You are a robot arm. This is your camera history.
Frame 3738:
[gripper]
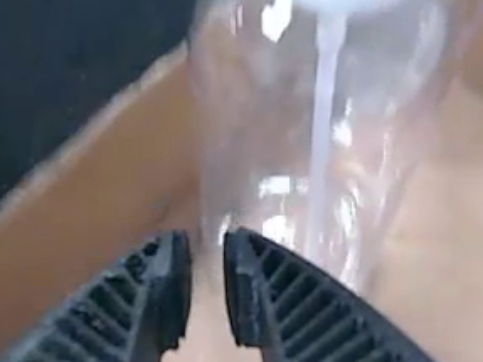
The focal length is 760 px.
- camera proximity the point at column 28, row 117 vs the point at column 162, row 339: the point at column 162, row 339
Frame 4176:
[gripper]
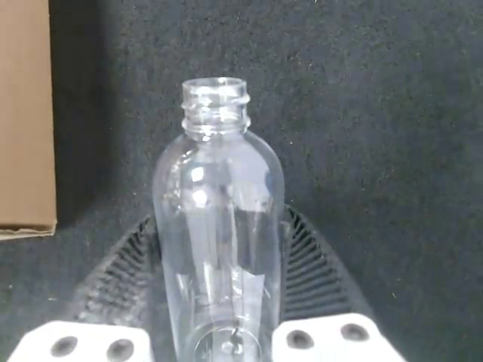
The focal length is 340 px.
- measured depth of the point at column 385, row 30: 18.0cm
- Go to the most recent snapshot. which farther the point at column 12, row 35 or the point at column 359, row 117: the point at column 359, row 117
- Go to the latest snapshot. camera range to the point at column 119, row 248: 10.7cm
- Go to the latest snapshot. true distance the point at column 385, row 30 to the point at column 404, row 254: 11.5cm
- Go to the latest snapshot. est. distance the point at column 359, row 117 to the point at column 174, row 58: 9.8cm
